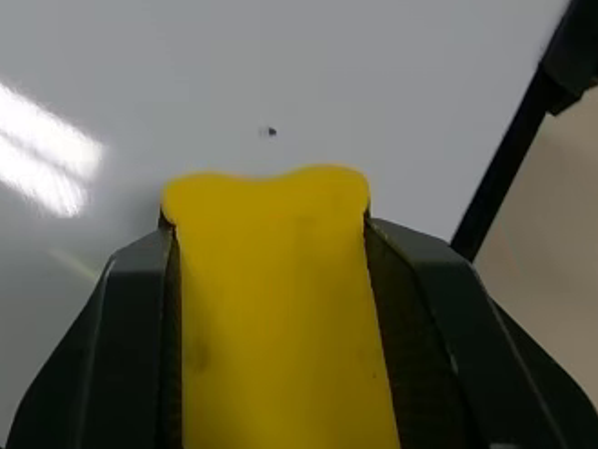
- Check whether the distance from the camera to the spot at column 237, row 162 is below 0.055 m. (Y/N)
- N
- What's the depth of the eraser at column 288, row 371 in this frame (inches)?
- Approx. 3.6 in
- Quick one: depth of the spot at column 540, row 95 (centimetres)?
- Approx. 14.4 cm
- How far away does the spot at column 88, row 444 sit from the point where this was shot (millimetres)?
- Approx. 61 mm
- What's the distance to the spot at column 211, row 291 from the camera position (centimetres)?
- Approx. 9.7 cm
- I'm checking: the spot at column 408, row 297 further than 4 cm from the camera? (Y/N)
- Y
